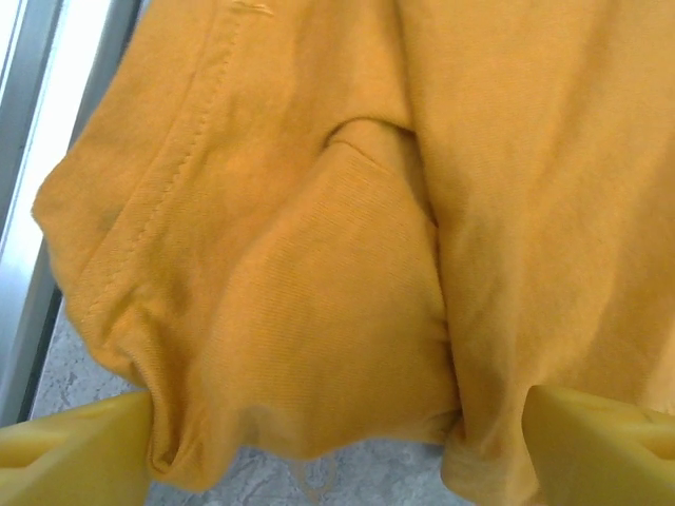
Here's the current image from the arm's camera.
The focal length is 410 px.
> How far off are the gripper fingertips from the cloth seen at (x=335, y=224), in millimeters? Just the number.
42
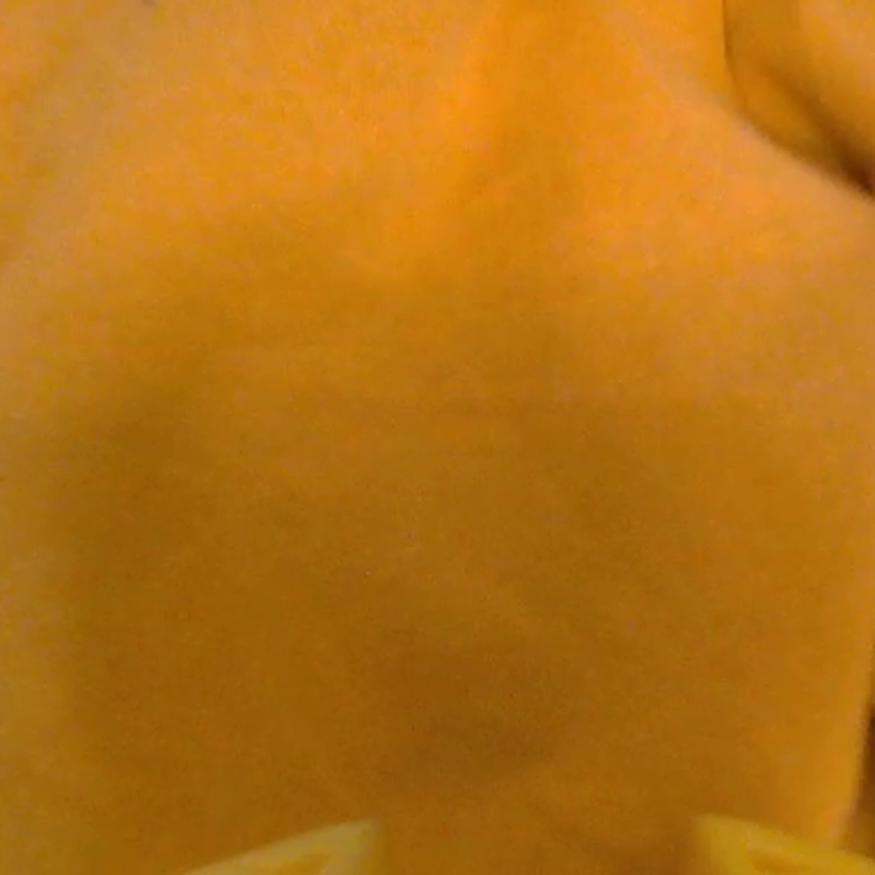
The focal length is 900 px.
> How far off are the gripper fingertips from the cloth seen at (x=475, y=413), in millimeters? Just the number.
51
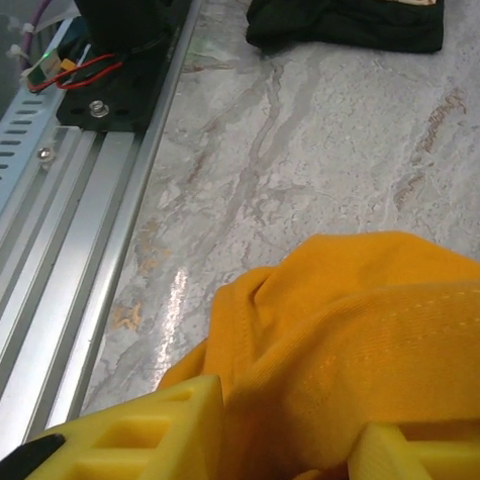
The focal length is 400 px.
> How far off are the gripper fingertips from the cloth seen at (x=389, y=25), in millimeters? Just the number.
317
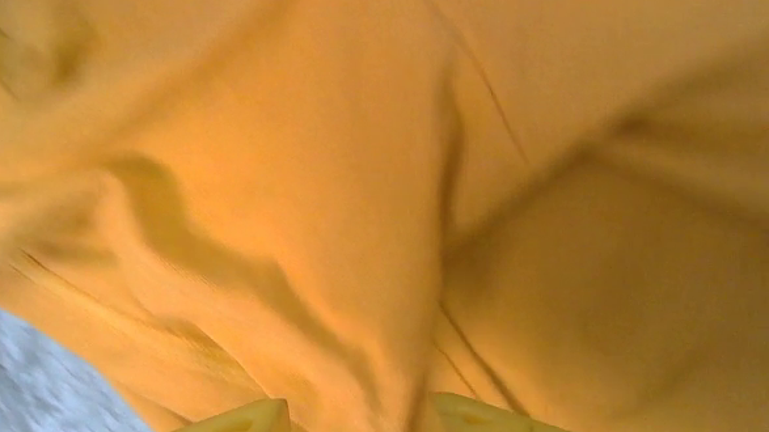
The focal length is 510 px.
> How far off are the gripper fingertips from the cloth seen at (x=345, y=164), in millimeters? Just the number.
69
